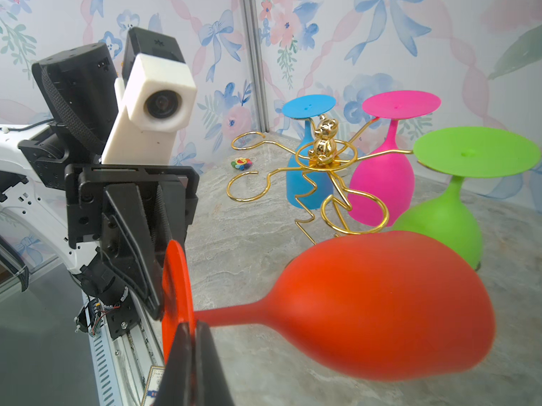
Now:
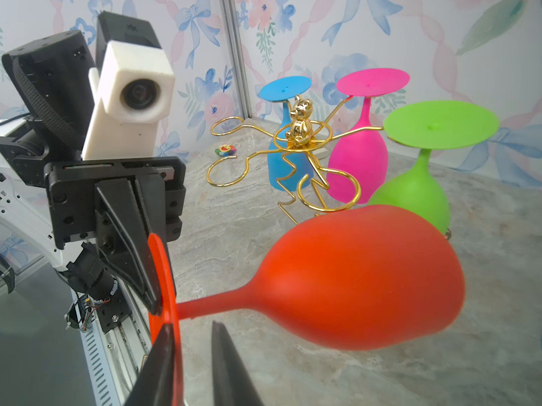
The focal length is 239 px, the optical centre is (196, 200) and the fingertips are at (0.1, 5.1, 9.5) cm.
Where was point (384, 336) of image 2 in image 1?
[405, 369]
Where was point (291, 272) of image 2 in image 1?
[307, 293]
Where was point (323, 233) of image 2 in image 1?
[343, 255]
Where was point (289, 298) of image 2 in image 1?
[304, 319]
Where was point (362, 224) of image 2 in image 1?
[385, 250]
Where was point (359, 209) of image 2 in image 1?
[382, 233]
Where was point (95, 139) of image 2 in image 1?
[116, 144]
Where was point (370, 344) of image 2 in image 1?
[389, 375]
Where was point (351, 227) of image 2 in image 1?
[373, 252]
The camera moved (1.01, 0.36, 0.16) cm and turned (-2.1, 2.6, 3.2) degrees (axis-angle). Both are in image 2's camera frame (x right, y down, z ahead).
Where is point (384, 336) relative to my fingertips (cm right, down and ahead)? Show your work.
In image 1: (405, 369)
Lens distortion: small
With the camera's turn undone = (405, 369) rotated by (2.1, -2.6, -3.2) degrees = (390, 339)
Disparity in x = 390 - 384 = 6 px, too small to triangulate
Depth by eye ≈ 12.0 cm
Right of the camera ≈ 9.5 cm
Down from the camera ≈ 6.4 cm
From the fingertips = (right, down, depth) - fingertips = (9.5, 6.4, 12.0) - (0.1, 5.1, 9.5) = (9.4, 1.3, 2.5) cm
Between the fingers? no
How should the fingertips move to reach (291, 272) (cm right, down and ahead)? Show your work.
In image 1: (307, 293)
Lens distortion: small
With the camera's turn undone = (307, 293) rotated by (2.1, -2.6, -3.2) degrees = (297, 276)
Disparity in x = 297 - 291 = 6 px, too small to triangulate
Depth by eye ≈ 12.5 cm
Right of the camera ≈ 5.0 cm
Down from the camera ≈ 3.5 cm
From the fingertips = (right, down, depth) - fingertips = (5.0, 3.5, 12.5) - (0.1, 5.1, 9.5) = (4.9, -1.6, 3.0) cm
Between the fingers? no
